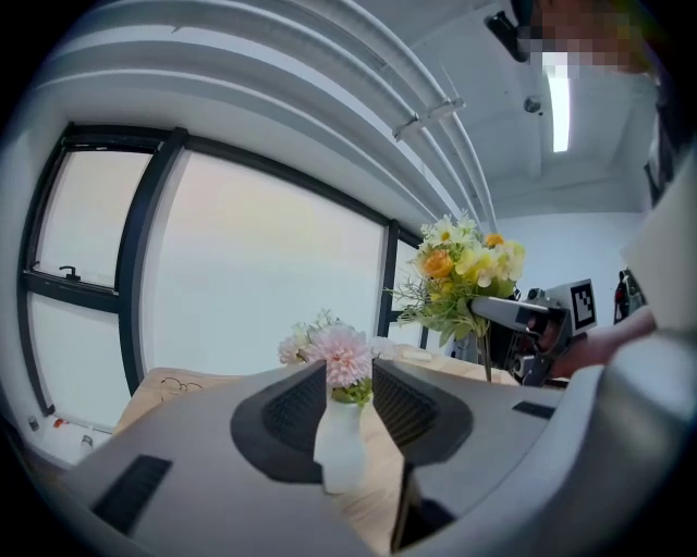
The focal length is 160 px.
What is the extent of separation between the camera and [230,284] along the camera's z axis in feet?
2.43

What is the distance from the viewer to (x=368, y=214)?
1.25 metres

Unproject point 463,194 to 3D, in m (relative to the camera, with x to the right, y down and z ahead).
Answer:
(0.924, -0.688, 1.087)

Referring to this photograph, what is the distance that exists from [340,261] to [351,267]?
0.10 metres

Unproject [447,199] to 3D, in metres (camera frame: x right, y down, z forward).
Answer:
(0.886, -0.721, 1.276)

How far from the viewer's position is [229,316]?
2.430 feet

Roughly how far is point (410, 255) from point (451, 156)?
1630 mm

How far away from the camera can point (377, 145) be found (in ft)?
2.69

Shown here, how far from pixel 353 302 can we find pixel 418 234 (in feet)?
3.40

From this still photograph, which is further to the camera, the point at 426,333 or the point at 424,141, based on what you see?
the point at 426,333

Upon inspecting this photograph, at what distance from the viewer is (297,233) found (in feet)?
3.15

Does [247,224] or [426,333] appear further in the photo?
[426,333]

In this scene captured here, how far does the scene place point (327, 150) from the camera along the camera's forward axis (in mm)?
684

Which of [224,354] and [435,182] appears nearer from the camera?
[224,354]

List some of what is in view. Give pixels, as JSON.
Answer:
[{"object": "vase", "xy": [340, 442]}]

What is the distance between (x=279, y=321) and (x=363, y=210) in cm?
97.9

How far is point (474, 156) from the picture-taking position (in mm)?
710

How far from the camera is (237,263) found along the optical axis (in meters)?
0.76
